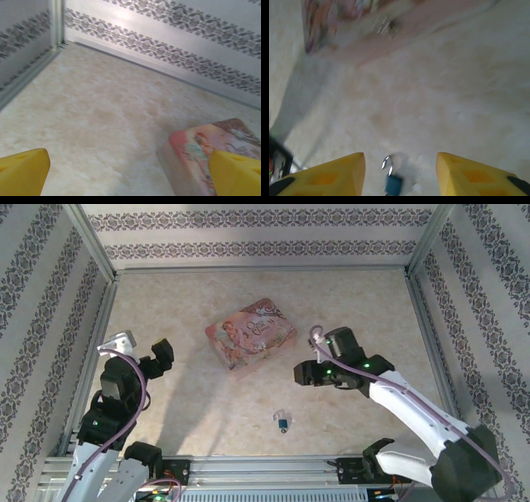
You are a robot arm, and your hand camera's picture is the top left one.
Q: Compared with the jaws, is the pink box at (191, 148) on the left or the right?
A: Right
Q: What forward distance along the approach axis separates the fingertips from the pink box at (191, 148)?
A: 17.9 centimeters
